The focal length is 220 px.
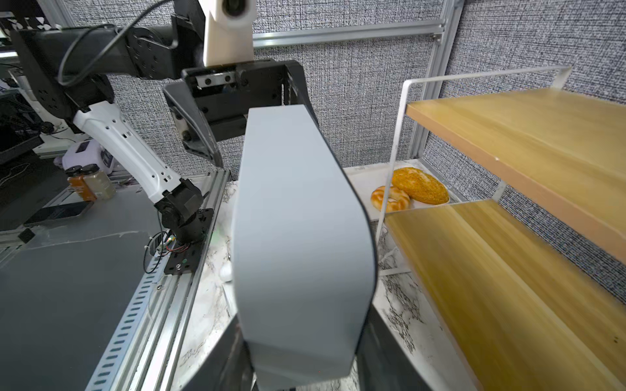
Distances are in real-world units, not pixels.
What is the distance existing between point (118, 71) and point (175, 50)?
4.92 inches

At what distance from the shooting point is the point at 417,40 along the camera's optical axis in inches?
26.95

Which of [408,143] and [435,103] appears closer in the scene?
[435,103]

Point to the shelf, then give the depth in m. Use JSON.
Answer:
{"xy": [525, 152], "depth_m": 0.163}

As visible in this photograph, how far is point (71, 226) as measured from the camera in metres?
0.651

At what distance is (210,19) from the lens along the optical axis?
17.4 cm

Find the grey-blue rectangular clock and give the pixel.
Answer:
(298, 237)

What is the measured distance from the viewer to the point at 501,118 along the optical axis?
0.216 m

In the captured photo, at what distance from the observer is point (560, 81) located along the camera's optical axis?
27.0cm

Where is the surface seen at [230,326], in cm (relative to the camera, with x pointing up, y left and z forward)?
(-4.5, 2.7, 7.7)

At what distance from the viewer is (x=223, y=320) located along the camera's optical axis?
41.9cm

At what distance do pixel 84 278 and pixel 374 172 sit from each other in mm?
845

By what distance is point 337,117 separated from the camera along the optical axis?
0.792 m

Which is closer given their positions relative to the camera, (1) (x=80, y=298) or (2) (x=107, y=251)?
(1) (x=80, y=298)

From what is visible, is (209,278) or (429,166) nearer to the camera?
(209,278)

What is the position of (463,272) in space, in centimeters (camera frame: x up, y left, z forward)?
(-9.9, -20.4, 28.2)

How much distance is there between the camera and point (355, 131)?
2.725ft

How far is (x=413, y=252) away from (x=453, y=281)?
0.182 feet

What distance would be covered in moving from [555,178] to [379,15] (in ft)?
2.243
